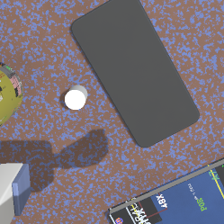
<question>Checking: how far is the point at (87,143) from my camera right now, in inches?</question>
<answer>15.4 inches</answer>
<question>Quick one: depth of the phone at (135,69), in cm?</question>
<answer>35.8 centimeters</answer>
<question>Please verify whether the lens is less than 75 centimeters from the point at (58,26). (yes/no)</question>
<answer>yes</answer>
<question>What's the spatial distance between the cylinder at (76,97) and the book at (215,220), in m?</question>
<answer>0.209 meters</answer>
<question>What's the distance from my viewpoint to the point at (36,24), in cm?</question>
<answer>35.6 centimeters</answer>
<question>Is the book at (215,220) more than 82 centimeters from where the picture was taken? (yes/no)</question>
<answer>no</answer>
